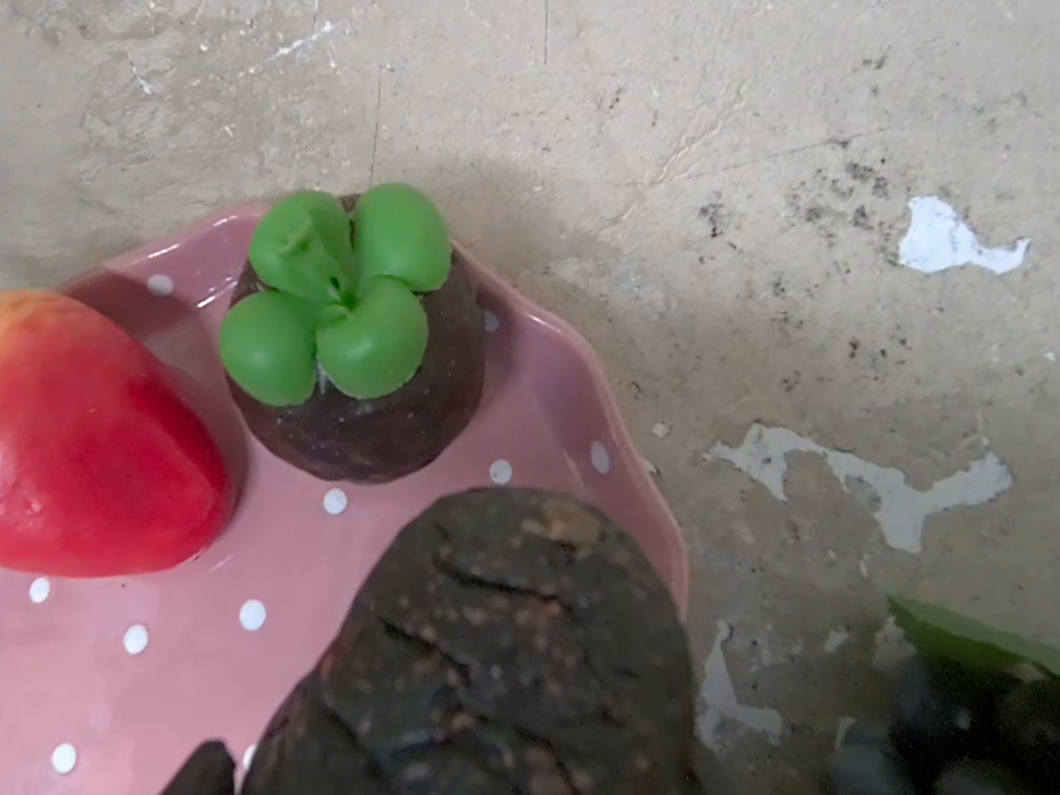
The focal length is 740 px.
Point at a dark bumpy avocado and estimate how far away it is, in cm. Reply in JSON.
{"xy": [464, 793], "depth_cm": 6.6}
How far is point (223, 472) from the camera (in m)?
0.179
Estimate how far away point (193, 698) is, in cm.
18.0
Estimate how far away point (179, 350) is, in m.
0.204
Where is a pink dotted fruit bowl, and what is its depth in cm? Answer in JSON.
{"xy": [41, 693], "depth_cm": 18.5}
